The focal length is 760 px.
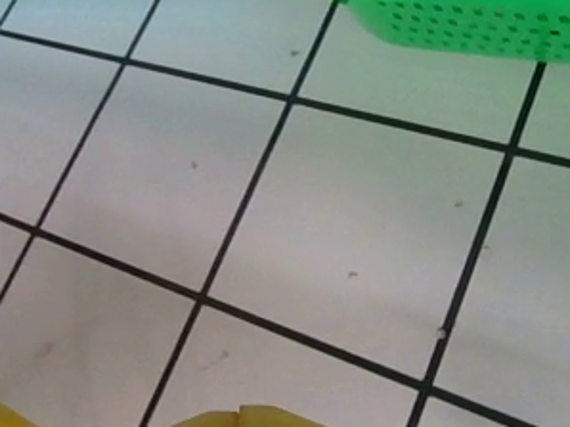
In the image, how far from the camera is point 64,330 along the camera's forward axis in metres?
0.34

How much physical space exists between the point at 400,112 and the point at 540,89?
57mm

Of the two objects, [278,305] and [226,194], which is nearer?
[278,305]

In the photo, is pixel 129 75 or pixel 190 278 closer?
pixel 190 278

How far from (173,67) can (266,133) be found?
68 mm

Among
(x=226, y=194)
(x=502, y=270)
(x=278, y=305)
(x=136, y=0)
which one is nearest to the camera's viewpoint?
(x=502, y=270)

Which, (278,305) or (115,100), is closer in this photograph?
(278,305)

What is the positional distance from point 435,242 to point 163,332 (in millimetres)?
119

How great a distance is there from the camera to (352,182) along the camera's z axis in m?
0.32

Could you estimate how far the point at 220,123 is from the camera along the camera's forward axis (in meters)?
0.36

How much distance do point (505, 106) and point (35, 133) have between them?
234 mm

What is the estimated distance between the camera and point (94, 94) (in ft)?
1.27

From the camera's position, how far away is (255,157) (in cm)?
34.3

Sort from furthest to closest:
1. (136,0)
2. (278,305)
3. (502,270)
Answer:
(136,0) > (278,305) > (502,270)

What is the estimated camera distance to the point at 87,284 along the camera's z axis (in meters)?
0.34

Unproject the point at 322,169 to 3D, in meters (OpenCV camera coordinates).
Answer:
(0.016, -0.019, 0.330)

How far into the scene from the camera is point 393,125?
1.076 ft

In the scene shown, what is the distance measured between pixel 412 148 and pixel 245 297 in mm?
94

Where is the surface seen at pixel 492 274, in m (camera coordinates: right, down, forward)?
(0.077, 0.023, 0.292)

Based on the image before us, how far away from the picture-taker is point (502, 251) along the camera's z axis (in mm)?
295

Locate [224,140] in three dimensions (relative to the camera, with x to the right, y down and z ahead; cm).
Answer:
(-2.8, -3.4, 35.1)

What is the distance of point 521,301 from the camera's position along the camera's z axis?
286 mm
